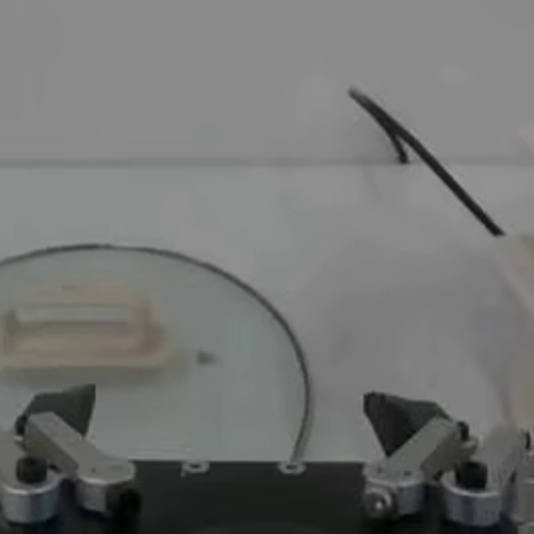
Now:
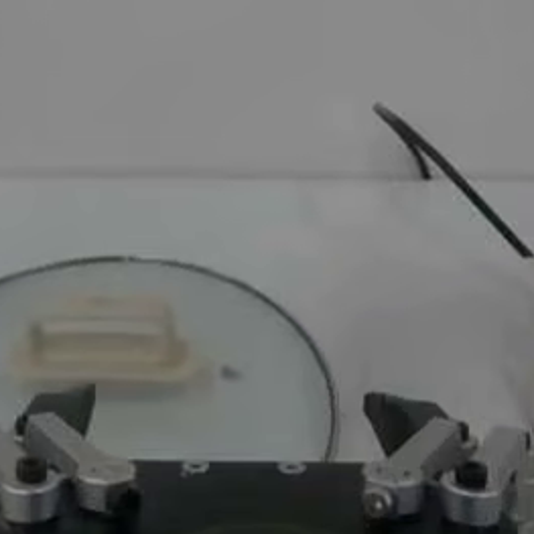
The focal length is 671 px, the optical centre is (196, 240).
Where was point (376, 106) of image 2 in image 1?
[351, 91]
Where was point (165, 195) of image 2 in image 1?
[142, 182]
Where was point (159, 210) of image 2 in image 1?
[136, 197]
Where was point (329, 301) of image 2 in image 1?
[305, 285]
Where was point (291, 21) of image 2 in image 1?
[265, 5]
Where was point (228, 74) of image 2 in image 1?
[203, 59]
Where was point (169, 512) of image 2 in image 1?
on the gripper
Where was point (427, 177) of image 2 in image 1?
[403, 161]
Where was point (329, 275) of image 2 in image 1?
[305, 259]
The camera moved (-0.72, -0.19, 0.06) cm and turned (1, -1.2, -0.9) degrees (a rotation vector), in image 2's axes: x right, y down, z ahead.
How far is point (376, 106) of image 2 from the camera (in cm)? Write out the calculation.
In image 1: (351, 91)
Lens distortion: small
Without the rotation = (351, 91) rotated by (-1, 1.2, 0.9) degrees = (368, 105)
Shift in x = 368 - 376 = -8 px, too small to triangulate
Estimated depth ~ 60.8 cm
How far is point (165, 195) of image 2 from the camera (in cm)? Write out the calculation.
In image 1: (142, 182)
Lens distortion: small
Without the rotation = (142, 182) rotated by (-1, 1.2, 0.9) degrees = (157, 193)
Shift in x = 157 - 165 = -8 px, too small to triangulate
Estimated depth ~ 61.2 cm
